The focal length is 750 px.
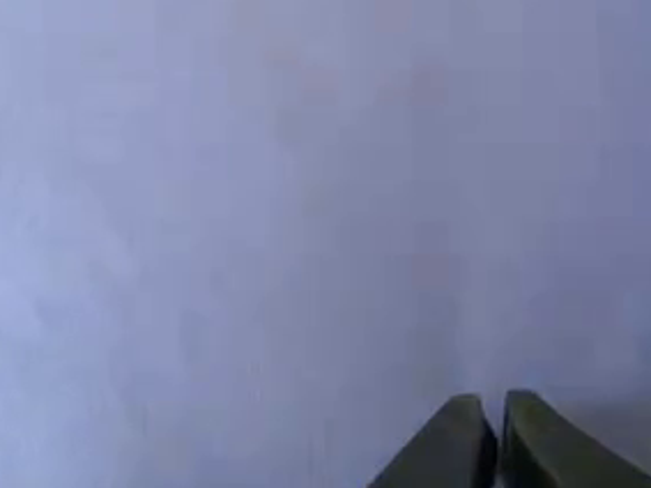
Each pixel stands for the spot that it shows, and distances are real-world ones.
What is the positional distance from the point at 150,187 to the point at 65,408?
1.64 inches

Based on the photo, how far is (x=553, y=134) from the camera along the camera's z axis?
0.382 ft

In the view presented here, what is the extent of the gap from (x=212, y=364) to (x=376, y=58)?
0.059 m

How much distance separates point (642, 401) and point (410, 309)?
38 millimetres

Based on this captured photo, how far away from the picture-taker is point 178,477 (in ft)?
0.402

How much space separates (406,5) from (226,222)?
0.160 feet

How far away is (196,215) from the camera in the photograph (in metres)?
0.135

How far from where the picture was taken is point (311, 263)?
12.5 centimetres

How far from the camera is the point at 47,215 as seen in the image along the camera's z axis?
0.147 metres

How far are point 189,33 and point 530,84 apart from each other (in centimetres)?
6.6

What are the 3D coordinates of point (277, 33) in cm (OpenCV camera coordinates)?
(-0.8, -3.8, 14.1)

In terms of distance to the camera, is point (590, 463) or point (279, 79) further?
point (279, 79)

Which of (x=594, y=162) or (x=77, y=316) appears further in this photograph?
(x=77, y=316)

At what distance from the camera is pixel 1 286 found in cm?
14.6

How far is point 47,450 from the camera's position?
13.3 cm

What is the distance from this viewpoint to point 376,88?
130mm

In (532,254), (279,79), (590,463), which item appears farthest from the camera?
(279,79)

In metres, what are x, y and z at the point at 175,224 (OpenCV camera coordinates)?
(-0.026, -0.003, 0.136)

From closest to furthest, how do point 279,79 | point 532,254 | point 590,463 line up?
point 590,463 < point 532,254 < point 279,79

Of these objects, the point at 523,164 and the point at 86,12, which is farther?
the point at 86,12

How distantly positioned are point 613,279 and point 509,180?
2.3cm

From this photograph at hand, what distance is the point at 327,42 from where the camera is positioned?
0.136 m

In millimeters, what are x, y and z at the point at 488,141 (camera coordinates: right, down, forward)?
(27, -16, 120)
